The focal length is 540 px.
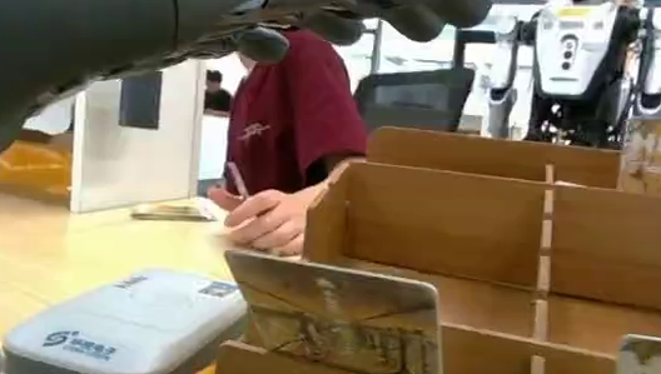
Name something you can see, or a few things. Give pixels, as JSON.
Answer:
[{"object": "upright patterned card", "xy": [341, 323]}, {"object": "sensor", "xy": [129, 337]}]

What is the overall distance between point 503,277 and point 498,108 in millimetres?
1753

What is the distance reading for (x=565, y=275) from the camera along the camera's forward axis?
23.5cm

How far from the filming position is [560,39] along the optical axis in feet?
5.428

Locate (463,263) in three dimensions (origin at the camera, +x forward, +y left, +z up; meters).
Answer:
(0.248, -0.062, -0.035)

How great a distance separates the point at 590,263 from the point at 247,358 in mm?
154

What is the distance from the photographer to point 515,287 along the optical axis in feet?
0.792

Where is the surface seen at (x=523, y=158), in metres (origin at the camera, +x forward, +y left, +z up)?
(0.260, -0.095, 0.014)

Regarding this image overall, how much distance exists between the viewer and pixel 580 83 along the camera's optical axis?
1.634m

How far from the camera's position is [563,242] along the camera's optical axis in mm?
231

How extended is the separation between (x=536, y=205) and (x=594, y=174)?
0.125 feet

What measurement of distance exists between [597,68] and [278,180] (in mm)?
1222

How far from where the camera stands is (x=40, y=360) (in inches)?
9.40

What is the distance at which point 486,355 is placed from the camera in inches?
6.31

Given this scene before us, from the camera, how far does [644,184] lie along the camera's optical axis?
0.740 feet
